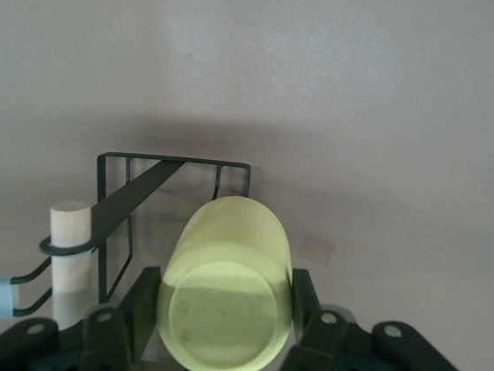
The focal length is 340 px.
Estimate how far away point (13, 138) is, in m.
0.296
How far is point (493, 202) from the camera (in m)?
0.294
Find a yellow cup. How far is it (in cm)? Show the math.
Pixel: (223, 296)
Edge pixels: (161, 283), (292, 283)
Size in pixels = 292 - 161 = 131 px
Physical size ≈ 5.5 cm
Distance = focal length * physical size / size in pixels = 340 * 5.5 / 131 = 14.3 cm
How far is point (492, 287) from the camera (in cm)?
30.8
